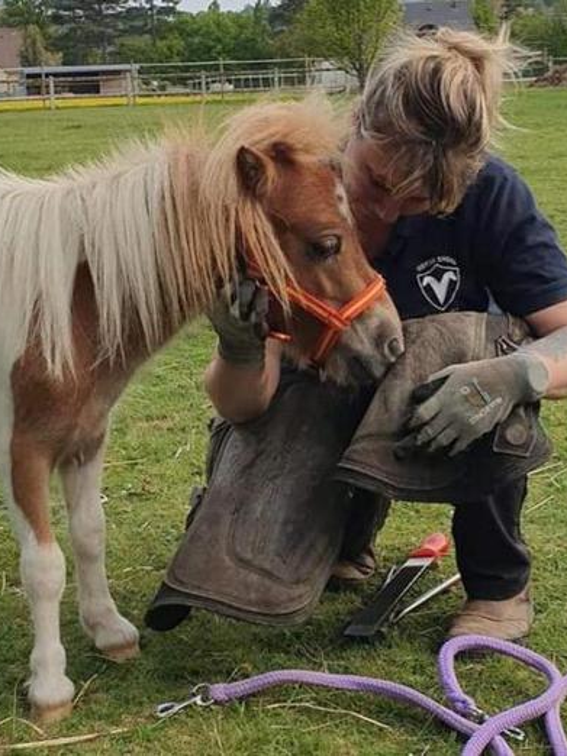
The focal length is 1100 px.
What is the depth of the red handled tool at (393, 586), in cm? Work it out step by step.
Opposite edges: (343, 636), (450, 544)
Actual size parallel to the image plane ≈ 39.6 cm
Apparent size = √((450 − 343)² + (636 − 544)²) = 141 px
Depth = focal length × actual size ÷ apparent size = 1100 × 39.6 ÷ 141 = 308.9 cm
